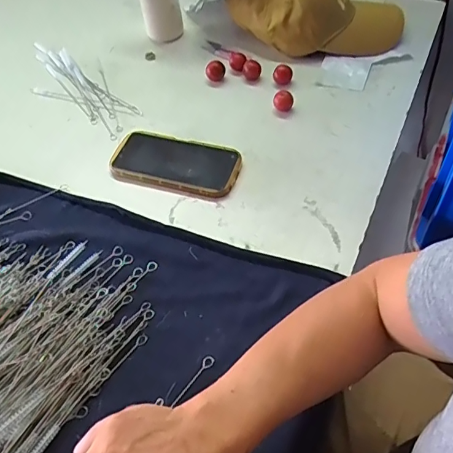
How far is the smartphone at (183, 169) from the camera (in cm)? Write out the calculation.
Edge pixels: (114, 152), (238, 175)
Physical span parallel to the image plane ≈ 17.2 cm
Span in the image = √((238 - 114)² + (175 - 152)²) = 126 px
Focal length ≈ 470 px
Depth = focal length × physical span / span in the image = 470 × 17.2 / 126 = 64.2 cm
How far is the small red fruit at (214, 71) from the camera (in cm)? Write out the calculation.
Edge pixels: (215, 60), (215, 82)
Physical span parallel to the image plane ≈ 3.6 cm
Span in the image = 82 - 60 = 22 px
Depth = focal length × physical span / span in the image = 470 × 3.6 / 22 = 76.9 cm
